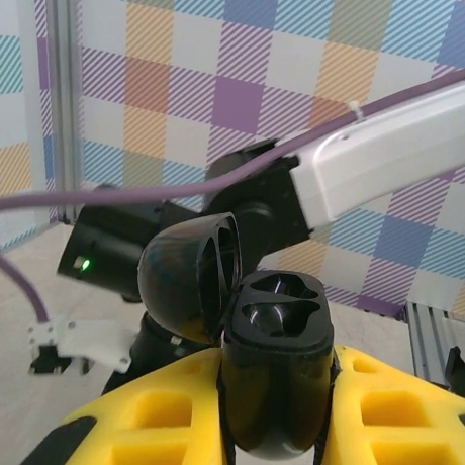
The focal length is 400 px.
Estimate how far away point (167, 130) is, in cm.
75.9
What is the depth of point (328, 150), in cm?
25.6
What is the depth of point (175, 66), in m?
0.708
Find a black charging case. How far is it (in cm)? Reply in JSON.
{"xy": [277, 356], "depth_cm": 6.2}
